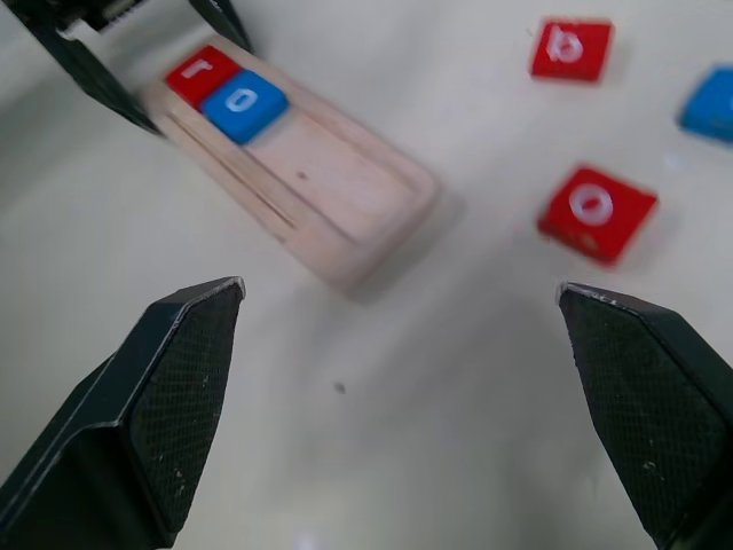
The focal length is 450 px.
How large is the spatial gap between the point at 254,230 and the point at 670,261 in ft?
0.53

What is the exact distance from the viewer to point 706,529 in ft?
0.20

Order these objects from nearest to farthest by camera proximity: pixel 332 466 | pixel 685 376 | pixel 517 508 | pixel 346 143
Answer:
pixel 685 376
pixel 517 508
pixel 332 466
pixel 346 143

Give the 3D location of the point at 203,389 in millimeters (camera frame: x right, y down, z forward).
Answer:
(-28, 20, 79)

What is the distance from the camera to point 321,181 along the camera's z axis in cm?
20.5

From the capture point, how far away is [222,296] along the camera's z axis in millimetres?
92

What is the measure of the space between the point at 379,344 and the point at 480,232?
2.35 inches

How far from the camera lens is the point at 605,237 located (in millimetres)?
154

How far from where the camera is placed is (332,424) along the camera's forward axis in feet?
0.50

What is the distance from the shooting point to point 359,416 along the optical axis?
0.499 feet

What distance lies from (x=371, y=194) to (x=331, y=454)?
4.19 inches

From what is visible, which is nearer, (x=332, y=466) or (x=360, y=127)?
(x=332, y=466)

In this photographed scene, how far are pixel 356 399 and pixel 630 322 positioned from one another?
0.10 meters

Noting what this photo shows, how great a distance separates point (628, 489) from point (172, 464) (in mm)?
75

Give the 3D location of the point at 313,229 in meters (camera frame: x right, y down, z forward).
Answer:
(-0.020, -0.019, 0.193)

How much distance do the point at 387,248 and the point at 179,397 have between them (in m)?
0.12

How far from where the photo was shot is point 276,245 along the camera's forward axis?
193 millimetres

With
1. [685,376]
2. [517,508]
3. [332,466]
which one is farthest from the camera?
[332,466]

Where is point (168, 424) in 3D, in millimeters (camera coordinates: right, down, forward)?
(-28, 22, 66)

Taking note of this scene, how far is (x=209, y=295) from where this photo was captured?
8.5cm

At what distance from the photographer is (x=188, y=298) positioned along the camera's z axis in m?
0.08

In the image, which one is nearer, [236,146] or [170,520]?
[170,520]

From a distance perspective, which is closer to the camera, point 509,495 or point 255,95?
point 509,495
